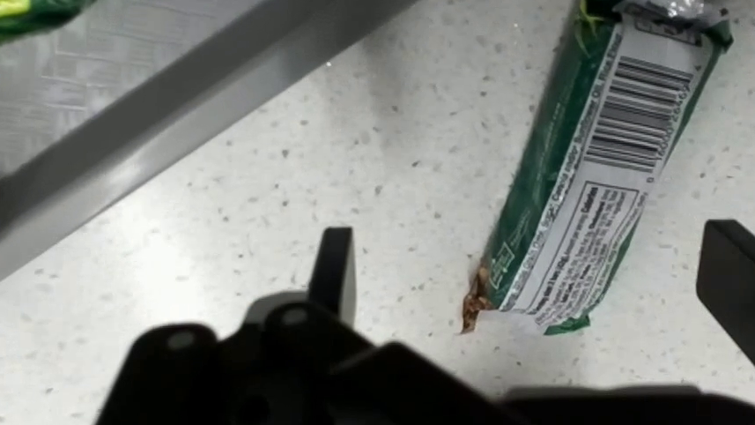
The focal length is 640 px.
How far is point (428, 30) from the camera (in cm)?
19.1
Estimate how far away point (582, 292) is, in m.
0.212
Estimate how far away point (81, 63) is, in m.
0.176
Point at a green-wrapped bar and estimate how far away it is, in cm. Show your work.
Location: (603, 166)
Edges: (527, 141), (649, 191)
Size in the image = sqrt((649 - 527)^2 + (191 - 141)^2) = 132 px
Physical size ≈ 4.0 cm
Depth = focal length * physical size / size in the image = 640 * 4.0 / 132 = 19.4 cm
